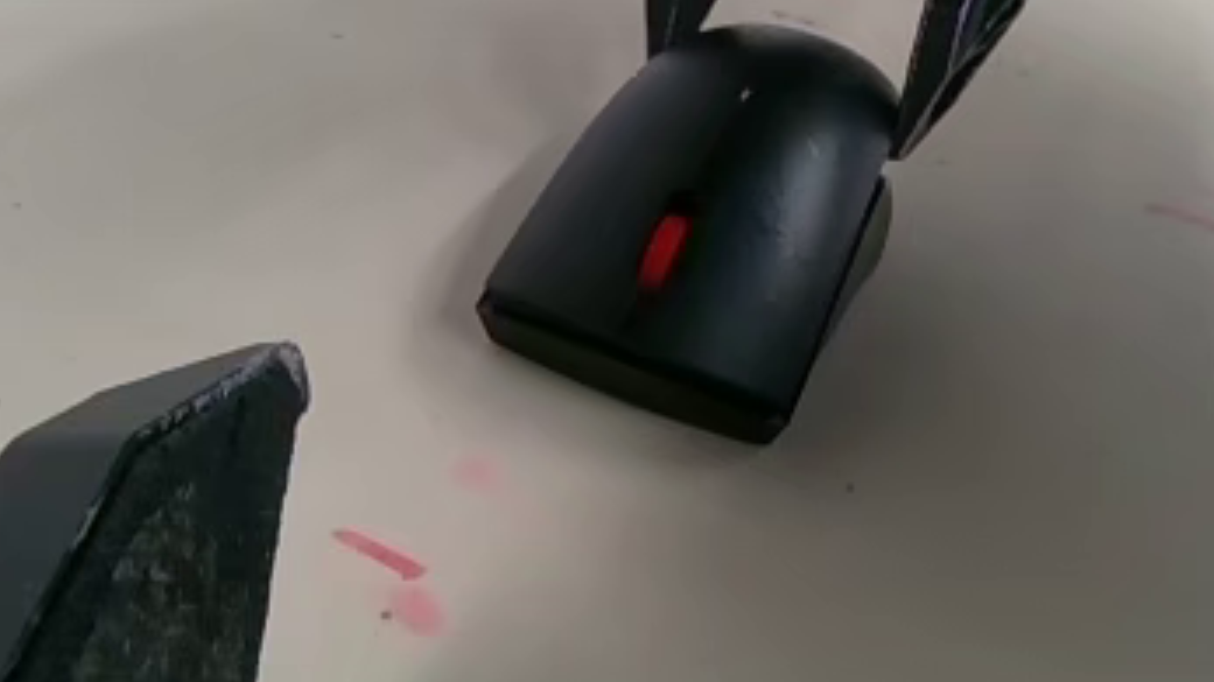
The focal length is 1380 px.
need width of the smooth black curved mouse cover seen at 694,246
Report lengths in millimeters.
~58 mm.

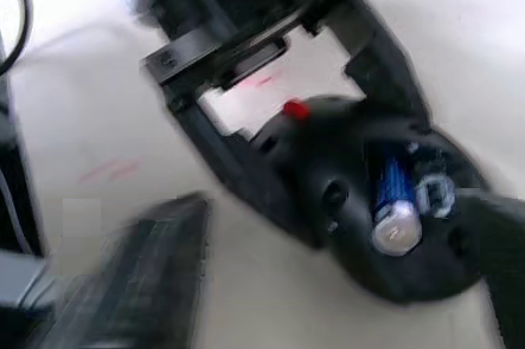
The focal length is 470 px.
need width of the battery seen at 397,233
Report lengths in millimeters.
~13 mm.

